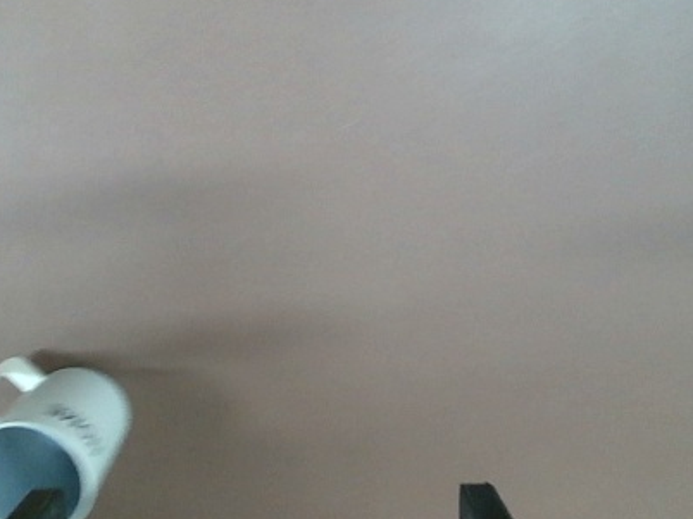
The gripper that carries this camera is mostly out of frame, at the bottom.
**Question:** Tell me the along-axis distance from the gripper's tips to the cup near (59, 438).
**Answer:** 23.9 centimetres

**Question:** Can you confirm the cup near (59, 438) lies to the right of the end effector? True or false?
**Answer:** false

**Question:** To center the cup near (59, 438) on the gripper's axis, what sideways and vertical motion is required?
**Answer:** left: 14.2 centimetres / down: 8.3 centimetres

